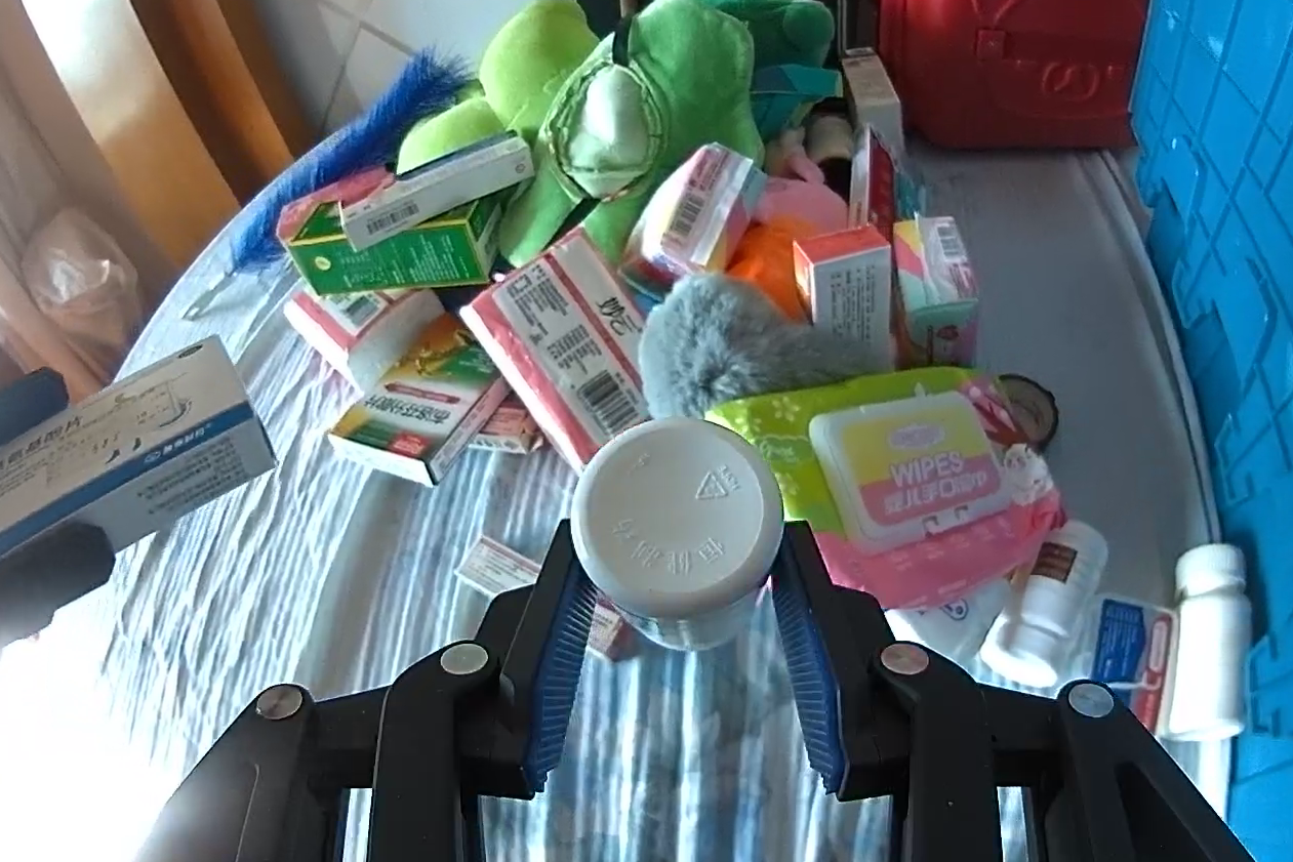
Prompt: In camera depth, does carrying the red mini suitcase at pixel 1013,8 to the white pill bottle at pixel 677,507 take it farther from the lens or closer to the lens?
Response: closer

Prompt: Is the white pill bottle narrow enough to fit between gripper fingers that open to 3in? Yes or no?
Response: yes

Prompt: In the wrist camera image, does the white pill bottle need to be moved right or left to be at the red mini suitcase at pixel 1013,8?
Response: right

Prompt: Looking at the frame, which way is the white pill bottle from the red mini suitcase at pixel 1013,8, up or down?
Response: down

